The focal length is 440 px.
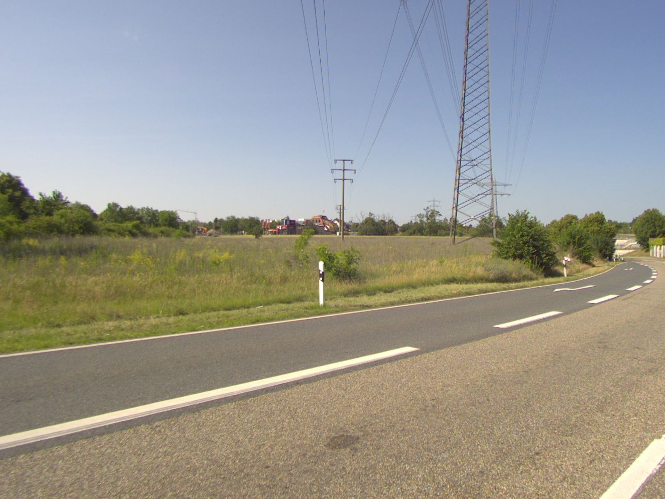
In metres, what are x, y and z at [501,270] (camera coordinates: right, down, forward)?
(8.42, 0.99, 21.76)

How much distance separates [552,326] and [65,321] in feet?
31.1

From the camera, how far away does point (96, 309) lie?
9.70m

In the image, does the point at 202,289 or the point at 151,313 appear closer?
the point at 151,313

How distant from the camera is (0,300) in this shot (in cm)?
1036

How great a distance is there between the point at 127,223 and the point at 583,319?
265 feet

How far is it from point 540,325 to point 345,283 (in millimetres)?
8169

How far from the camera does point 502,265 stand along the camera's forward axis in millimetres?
23404

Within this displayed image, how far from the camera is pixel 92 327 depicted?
331 inches

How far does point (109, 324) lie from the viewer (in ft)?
28.4

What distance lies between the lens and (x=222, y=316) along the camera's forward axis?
9688 millimetres

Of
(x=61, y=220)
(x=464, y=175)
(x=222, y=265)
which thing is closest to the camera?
(x=222, y=265)

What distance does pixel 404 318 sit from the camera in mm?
9381

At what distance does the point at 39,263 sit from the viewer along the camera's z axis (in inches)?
775

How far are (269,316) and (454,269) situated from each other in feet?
40.7

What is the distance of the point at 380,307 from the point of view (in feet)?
36.4

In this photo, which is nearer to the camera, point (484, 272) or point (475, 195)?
point (484, 272)

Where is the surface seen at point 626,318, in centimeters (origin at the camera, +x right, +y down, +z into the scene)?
(645, 144, 944)

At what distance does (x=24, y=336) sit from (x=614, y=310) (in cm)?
1235

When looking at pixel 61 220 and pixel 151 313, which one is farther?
pixel 61 220

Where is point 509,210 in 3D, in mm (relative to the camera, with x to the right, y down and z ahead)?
(12271, -2558, 30090)

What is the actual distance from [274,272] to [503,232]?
18.3m

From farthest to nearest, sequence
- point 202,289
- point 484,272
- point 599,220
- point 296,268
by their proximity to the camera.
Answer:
point 599,220, point 484,272, point 296,268, point 202,289
